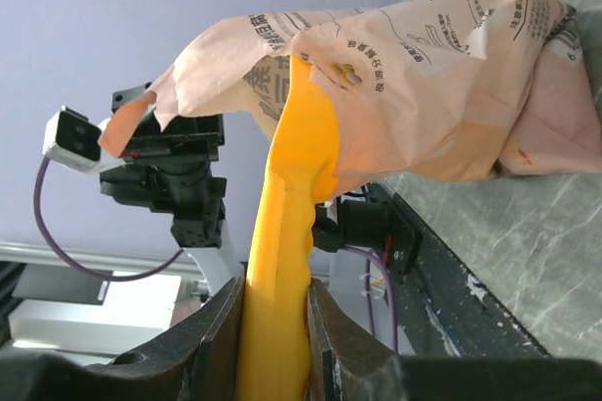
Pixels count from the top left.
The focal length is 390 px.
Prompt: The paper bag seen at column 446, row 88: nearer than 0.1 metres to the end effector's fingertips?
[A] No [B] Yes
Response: [A] No

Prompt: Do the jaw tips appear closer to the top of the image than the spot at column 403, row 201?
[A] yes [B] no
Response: [B] no

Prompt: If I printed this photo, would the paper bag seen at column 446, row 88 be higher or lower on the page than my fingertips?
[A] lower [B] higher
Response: [B] higher

